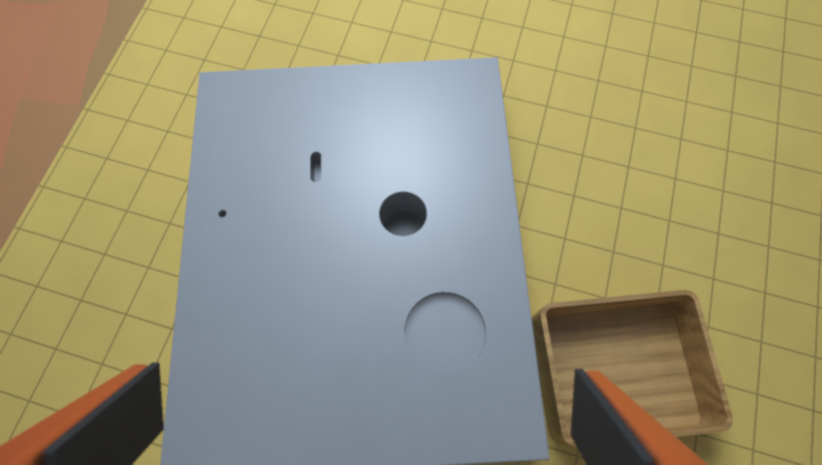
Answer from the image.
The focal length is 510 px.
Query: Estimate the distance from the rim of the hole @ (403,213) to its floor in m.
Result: 0.03
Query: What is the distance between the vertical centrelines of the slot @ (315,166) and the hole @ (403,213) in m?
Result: 0.05
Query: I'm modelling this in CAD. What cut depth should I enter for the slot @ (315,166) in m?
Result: 0.01
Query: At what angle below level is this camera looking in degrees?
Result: 71
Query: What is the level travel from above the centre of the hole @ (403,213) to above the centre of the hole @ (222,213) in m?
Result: 0.09
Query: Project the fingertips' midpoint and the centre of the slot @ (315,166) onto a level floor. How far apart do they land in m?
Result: 0.12
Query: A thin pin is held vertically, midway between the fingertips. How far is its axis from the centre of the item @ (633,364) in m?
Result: 0.11
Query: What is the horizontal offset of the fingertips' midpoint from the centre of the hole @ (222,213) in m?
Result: 0.12
